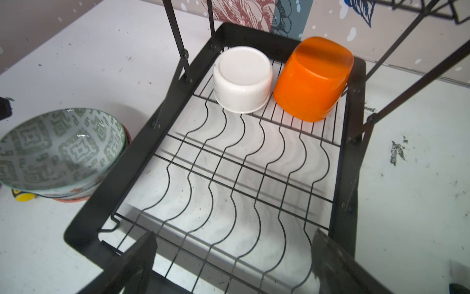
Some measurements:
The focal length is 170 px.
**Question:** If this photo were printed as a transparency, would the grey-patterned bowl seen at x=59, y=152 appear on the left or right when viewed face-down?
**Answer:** right

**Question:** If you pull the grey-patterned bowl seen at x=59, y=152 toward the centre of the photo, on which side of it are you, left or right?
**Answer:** right

